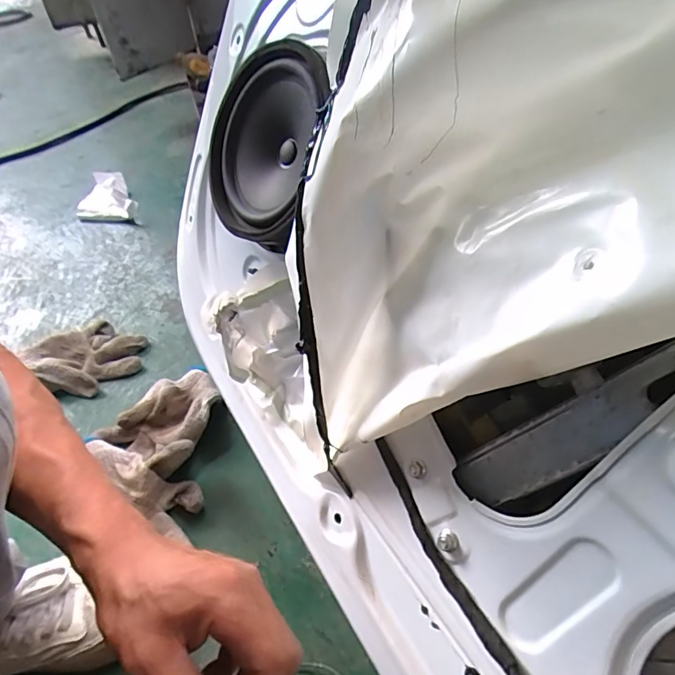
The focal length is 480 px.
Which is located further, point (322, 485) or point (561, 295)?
point (322, 485)

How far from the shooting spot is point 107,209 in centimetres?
105.8

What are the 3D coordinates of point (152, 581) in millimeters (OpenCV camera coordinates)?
(-102, 135, 263)

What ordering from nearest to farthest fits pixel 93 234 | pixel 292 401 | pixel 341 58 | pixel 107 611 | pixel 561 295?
pixel 561 295, pixel 107 611, pixel 341 58, pixel 292 401, pixel 93 234

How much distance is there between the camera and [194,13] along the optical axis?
5.334 ft

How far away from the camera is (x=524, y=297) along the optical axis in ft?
0.791

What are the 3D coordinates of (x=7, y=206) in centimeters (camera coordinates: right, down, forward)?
(-78.5, -31.3, 113.0)

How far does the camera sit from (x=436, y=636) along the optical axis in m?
0.315

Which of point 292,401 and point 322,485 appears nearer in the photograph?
point 322,485

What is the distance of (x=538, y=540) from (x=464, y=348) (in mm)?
120

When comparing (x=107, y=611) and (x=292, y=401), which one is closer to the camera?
(x=107, y=611)

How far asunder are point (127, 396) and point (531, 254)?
2.030 feet

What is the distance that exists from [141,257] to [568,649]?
908 millimetres

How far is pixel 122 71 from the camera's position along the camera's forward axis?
4.621 ft

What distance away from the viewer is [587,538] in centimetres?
25.5

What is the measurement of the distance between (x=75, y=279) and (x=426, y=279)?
815mm

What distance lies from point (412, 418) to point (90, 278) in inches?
31.99

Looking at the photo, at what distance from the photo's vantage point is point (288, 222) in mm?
390

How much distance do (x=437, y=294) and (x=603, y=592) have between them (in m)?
0.183

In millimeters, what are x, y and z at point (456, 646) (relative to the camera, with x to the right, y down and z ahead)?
(76, 199, 305)

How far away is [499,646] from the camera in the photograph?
28.1 cm

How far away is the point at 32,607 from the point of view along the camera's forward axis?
42.8cm

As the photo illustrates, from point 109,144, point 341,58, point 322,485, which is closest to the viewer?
point 341,58
